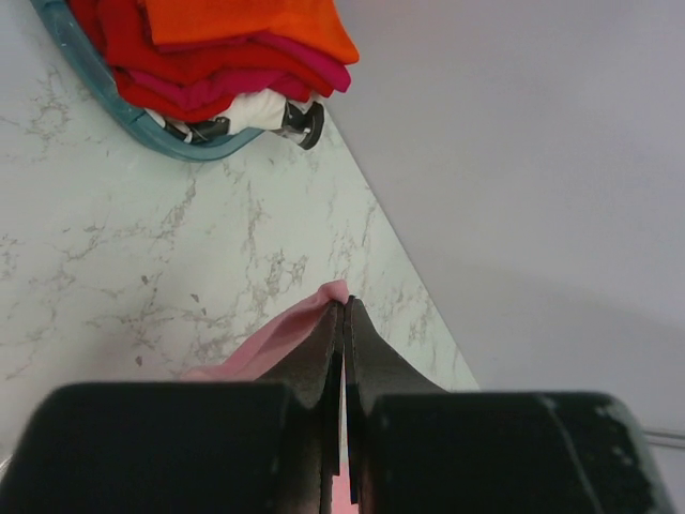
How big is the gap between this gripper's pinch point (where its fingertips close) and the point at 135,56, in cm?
34.0

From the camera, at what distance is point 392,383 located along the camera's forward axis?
7.7 centimetres

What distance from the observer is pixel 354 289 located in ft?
2.35

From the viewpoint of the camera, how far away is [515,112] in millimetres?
580

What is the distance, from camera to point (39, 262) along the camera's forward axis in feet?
1.24

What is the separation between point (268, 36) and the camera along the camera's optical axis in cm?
40.2

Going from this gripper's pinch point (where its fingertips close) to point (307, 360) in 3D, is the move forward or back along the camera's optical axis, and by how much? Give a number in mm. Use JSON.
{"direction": "back", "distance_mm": 59}

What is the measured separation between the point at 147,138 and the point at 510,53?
1.471ft

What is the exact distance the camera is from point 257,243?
0.57 meters

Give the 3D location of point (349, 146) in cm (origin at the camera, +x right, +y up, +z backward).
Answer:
(0.1, 19.9, -74.2)

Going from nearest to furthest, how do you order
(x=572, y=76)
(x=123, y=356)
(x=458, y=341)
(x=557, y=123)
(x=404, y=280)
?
(x=123, y=356) → (x=572, y=76) → (x=557, y=123) → (x=404, y=280) → (x=458, y=341)

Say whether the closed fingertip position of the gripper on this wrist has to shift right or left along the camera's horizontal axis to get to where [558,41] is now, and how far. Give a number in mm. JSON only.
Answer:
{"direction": "right", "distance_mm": 256}

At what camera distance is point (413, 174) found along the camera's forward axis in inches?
28.41

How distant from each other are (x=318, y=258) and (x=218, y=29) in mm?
355

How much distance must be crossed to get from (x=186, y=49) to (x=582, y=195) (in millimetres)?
556

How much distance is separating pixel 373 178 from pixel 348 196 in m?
0.07

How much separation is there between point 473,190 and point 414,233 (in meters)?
0.16

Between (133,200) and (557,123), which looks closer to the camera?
(133,200)

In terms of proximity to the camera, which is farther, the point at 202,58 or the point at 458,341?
the point at 458,341

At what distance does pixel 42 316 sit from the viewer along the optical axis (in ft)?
1.23

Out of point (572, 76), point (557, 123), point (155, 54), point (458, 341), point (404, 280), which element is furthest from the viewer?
point (458, 341)

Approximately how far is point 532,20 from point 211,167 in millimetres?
431

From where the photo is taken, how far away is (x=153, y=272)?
17.93 inches

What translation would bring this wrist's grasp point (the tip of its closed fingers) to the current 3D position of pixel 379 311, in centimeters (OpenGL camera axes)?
(5.8, -7.7, -61.4)

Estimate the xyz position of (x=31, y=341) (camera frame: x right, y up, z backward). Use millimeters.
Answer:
(-280, -73, -366)

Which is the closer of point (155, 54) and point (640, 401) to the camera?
point (155, 54)

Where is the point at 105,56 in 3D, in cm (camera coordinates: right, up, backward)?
(-20.5, 17.1, -35.0)
